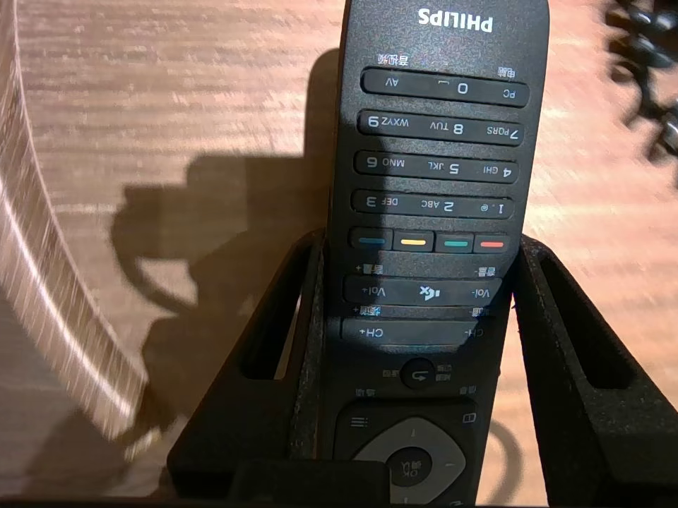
I want the depth gap: how far behind the remote located at (436,154) is point (49,118)? I need it in mm.
Around 73 millimeters, I think.
Determine the distance from the remote located at (436,154) to point (184,382). I need it in mm.
They're about 129 millimeters apart.
How far back from the lens is point (396,118)? I need it in mm.
Maybe 87 millimeters.
How far is point (41,112) to point (158,389)? I need it in mm.
~101 millimeters
Is point (159,219) at less than 120 millimeters from the camera?
no
What's the spatial distance between point (159,219) and point (396,118)? I need it in mm.
Roughly 110 millimeters.
